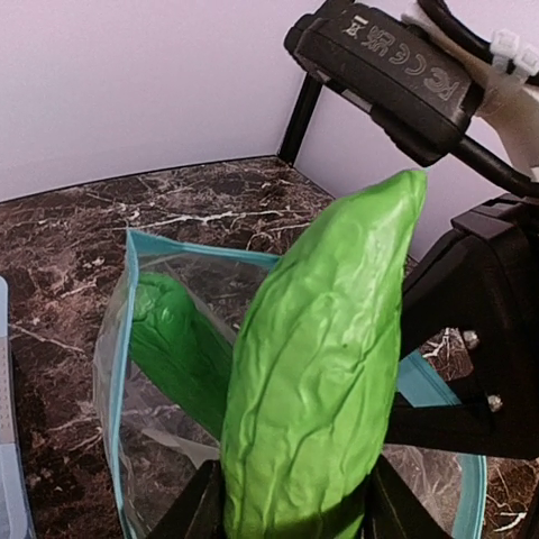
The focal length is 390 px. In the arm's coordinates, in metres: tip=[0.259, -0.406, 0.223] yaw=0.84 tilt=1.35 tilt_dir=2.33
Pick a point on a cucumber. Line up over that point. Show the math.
Cucumber: at (316, 354)
Going straight down, the gripper lands at: (294, 474)
Gap right in the picture ≈ -0.009 m, ignoring height (the point only appears right of the landing spot because of the viewpoint)
Gap up in the picture ≈ 0.008 m
Picture right, in the arm's axes = (cos(yaw), sin(yaw)) = (cos(0.84), sin(0.84)) = (0.667, 0.745)
Picture up, in the arm's axes = (-sin(yaw), cos(yaw)) = (-0.745, 0.667)
Move = gap right × picture right + gap up × picture up = -0.009 × (0.667, 0.745) + 0.008 × (-0.745, 0.667) = (-0.012, -0.001) m
Goal = tip + move = (0.259, -0.406) + (-0.012, -0.001) = (0.247, -0.407) m
Length of the move = √((-0.012)² + (-0.001)²) = 0.012 m
Lined up to begin with (within 0.02 m)? 0.012 < 0.02, so yes
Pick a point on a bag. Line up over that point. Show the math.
Bag: at (156, 446)
Going straight down, the gripper lands at: (294, 474)
Gap right in the picture ≈ -0.047 m
Gap up in the picture ≈ 0.095 m
Picture right, in the arm's axes = (cos(yaw), sin(yaw)) = (cos(0.84), sin(0.84)) = (0.667, 0.745)
Picture up, in the arm's axes = (-sin(yaw), cos(yaw)) = (-0.745, 0.667)
Move = gap right × picture right + gap up × picture up = -0.047 × (0.667, 0.745) + 0.095 × (-0.745, 0.667) = (-0.102, 0.028) m
Goal = tip + move = (0.259, -0.406) + (-0.102, 0.028) = (0.157, -0.378) m
Length of the move = √((-0.102)² + 0.028²) = 0.106 m
Lined up to begin with (within 0.02 m)? 0.106 ≥ 0.02, so no
